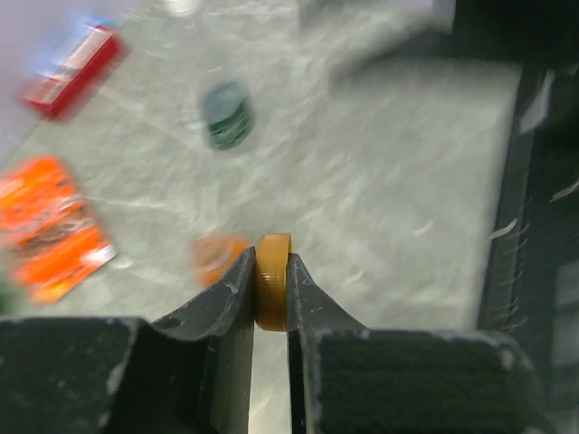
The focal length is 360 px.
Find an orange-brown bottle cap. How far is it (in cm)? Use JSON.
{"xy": [273, 282], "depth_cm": 12.9}
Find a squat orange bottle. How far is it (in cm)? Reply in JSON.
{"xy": [215, 259], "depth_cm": 33.1}
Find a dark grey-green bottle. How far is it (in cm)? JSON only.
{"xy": [226, 115], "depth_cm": 43.5}
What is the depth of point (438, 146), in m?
0.491
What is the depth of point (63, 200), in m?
0.476
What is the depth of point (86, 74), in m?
0.579
